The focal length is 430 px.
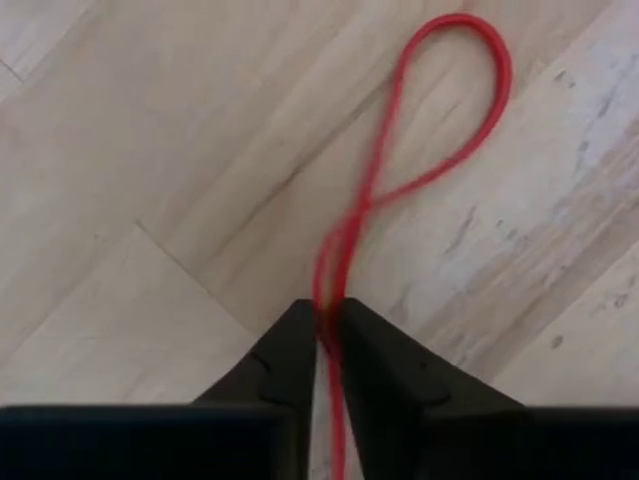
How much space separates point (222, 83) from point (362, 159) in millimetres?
38

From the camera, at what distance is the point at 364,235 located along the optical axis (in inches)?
4.10

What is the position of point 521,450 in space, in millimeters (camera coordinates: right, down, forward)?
(17, 18, 38)

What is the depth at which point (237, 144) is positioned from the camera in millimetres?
102

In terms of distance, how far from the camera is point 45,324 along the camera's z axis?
4.07 inches

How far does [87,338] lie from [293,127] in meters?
0.074

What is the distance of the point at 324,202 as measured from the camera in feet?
0.339

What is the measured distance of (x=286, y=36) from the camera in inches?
3.96

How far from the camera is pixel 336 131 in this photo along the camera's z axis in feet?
0.336

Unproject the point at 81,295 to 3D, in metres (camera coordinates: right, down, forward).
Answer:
(-0.060, 0.014, 0.103)

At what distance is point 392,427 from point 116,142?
8.7cm

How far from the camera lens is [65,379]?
0.342 ft

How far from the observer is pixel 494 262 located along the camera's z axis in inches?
4.16

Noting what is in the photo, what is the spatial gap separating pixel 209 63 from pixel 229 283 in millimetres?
53

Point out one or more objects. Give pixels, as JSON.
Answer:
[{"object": "red rubber band", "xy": [438, 108]}]
